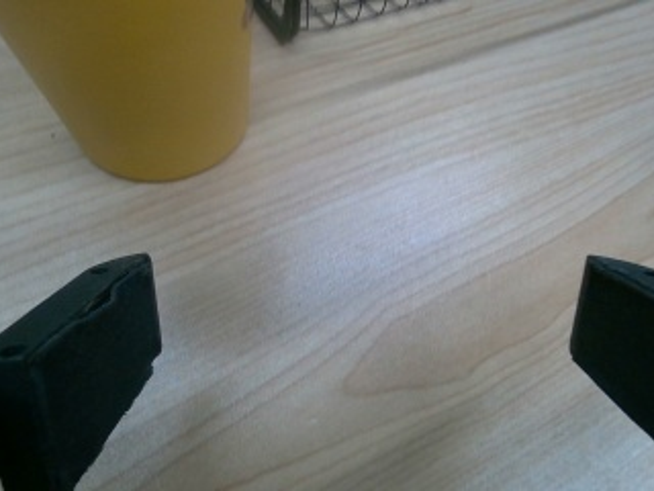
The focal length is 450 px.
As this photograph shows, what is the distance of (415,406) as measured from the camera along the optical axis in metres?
0.116

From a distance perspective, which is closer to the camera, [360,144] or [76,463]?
[76,463]

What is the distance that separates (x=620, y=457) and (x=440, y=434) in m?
0.047

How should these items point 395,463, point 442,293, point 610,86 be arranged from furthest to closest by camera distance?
point 610,86
point 442,293
point 395,463

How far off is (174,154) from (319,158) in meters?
0.050

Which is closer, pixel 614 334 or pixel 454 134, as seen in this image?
pixel 614 334

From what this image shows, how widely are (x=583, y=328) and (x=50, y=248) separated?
140 millimetres

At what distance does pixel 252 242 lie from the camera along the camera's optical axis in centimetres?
13.8

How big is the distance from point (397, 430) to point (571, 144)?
13.1 centimetres

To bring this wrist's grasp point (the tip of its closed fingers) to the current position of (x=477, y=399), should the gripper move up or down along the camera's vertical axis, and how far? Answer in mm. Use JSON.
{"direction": "down", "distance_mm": 33}

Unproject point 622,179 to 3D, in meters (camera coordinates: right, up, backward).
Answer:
(0.110, 0.025, -0.166)

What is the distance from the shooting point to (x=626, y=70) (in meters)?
0.202

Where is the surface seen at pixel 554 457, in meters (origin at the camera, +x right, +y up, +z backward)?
(0.058, -0.054, -0.112)

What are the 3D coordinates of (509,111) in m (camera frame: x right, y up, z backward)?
(0.074, 0.054, -0.180)

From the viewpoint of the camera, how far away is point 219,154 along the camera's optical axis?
0.149 m

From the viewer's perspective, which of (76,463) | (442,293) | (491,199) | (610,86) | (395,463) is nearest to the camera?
(76,463)

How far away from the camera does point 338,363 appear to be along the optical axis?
120 millimetres

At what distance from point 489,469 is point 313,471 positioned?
0.143 feet

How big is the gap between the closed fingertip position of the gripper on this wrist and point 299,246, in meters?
0.030

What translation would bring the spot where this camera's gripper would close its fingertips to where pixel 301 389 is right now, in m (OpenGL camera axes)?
(-0.014, -0.030, -0.002)

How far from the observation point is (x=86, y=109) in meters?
0.118

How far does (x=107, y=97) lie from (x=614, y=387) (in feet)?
0.425

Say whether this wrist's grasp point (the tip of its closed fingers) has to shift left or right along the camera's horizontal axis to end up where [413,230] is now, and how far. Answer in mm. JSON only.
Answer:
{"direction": "right", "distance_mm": 21}

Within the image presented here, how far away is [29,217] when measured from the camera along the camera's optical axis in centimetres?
13.5

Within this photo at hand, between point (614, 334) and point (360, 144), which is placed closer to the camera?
point (614, 334)

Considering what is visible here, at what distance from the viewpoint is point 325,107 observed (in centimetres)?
17.2

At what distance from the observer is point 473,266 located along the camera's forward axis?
140mm
